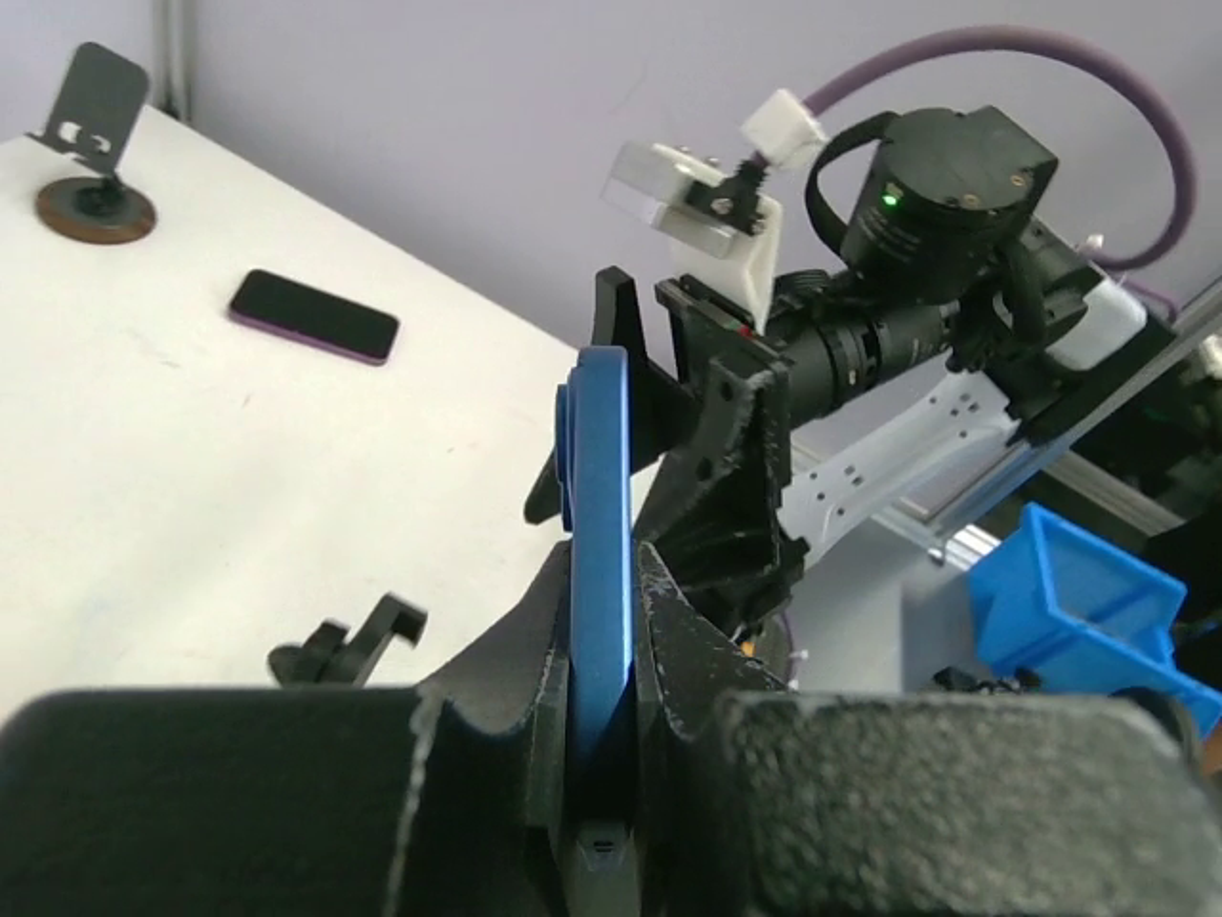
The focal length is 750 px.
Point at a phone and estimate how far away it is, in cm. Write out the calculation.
Position in the image: (273, 304)
Opposite edges: (238, 292), (392, 343)
Size in pixels = √((392 − 238)² + (343 − 292)²) = 162 px
Actual size ≈ 14.4 cm
Depth = focal length × actual size ÷ size in pixels = 750 × 14.4 ÷ 162 = 66.7 cm
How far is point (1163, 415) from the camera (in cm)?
235.7
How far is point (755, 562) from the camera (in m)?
0.34
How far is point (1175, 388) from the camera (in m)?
2.30
